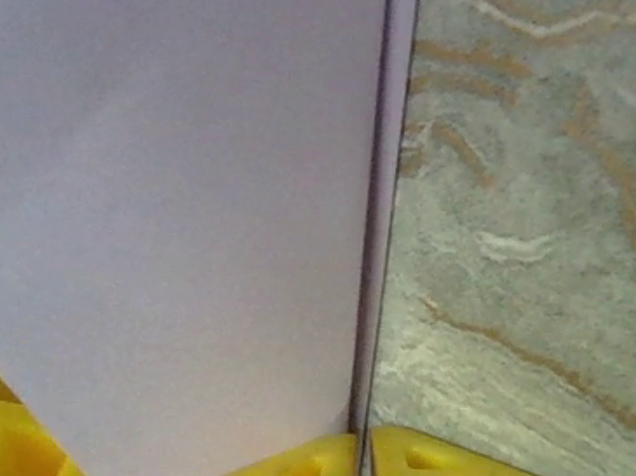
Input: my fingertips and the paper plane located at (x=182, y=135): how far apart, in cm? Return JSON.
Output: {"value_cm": 5.1}
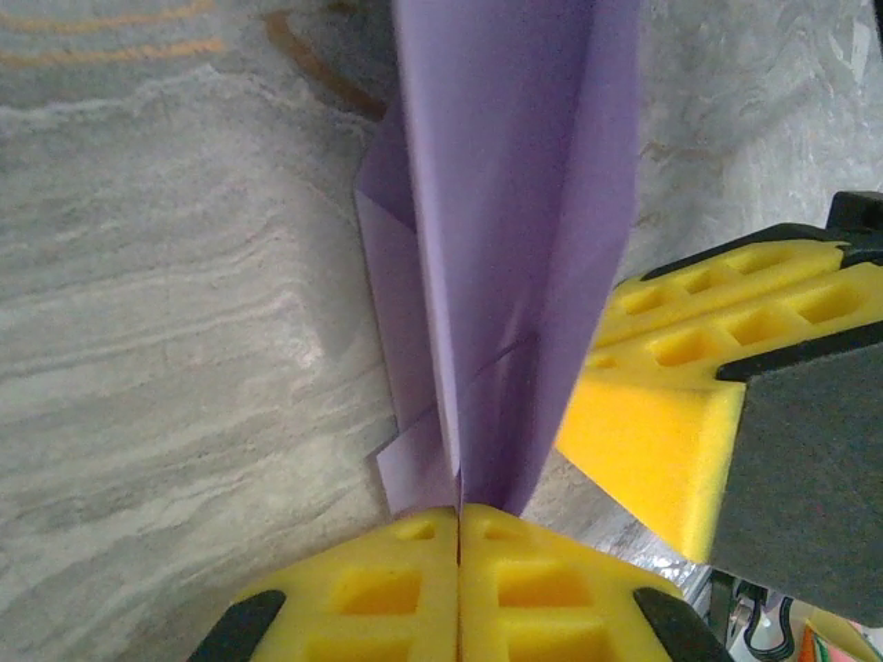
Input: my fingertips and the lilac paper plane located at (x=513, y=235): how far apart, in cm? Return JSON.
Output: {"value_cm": 5.3}
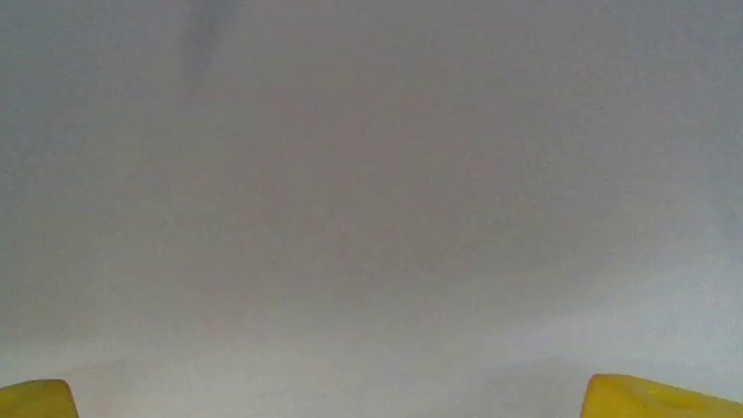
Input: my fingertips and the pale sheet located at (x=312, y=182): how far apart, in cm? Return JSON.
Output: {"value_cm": 4.0}
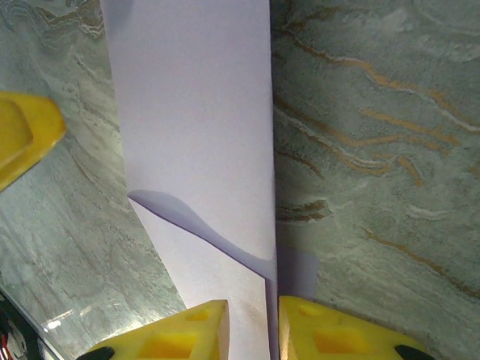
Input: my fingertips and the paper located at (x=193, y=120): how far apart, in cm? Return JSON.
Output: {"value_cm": 7.0}
